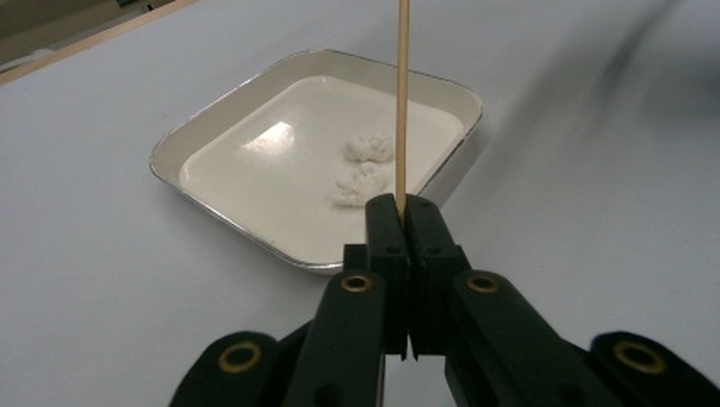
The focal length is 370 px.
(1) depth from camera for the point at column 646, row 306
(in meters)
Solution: 0.143 m
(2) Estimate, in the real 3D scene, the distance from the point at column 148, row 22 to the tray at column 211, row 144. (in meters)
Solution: 0.257 m
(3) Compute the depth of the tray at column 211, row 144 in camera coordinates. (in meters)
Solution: 0.232 m
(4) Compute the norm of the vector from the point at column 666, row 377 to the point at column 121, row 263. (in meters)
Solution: 0.205 m
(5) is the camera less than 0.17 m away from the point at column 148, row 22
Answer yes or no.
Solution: No
